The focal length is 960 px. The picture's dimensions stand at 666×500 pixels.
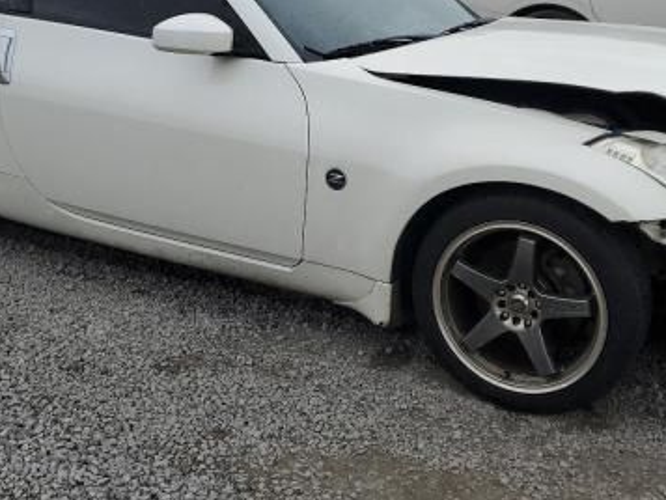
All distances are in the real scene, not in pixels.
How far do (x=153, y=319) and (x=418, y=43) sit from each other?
1.43m

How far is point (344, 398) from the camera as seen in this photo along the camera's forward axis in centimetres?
317

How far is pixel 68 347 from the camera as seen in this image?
347cm

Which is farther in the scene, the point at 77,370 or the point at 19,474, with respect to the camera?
the point at 77,370

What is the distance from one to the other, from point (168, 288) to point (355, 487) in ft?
4.88

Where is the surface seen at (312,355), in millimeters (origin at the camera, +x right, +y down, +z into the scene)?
(-72, 368, 3427)

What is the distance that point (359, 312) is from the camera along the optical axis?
11.0 ft

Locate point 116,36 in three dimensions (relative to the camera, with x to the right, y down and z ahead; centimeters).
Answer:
(-82, -81, 362)

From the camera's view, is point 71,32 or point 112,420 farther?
point 71,32

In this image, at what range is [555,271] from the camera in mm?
2998

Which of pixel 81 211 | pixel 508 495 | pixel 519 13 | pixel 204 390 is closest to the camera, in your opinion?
pixel 508 495

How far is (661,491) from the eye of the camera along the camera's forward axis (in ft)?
8.98

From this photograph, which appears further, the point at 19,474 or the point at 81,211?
the point at 81,211

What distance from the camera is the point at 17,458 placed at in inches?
111

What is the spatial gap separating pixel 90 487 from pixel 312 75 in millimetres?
1473

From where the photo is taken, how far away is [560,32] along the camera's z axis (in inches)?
145

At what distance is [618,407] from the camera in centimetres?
312

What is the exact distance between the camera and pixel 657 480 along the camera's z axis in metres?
2.79

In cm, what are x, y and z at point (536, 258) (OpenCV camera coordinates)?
(62, 2, 294)

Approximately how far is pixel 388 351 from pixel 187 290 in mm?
928

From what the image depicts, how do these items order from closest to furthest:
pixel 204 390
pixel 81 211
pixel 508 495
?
pixel 508 495, pixel 204 390, pixel 81 211

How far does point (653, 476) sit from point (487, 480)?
18.7 inches

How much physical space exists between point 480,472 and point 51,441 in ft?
4.13
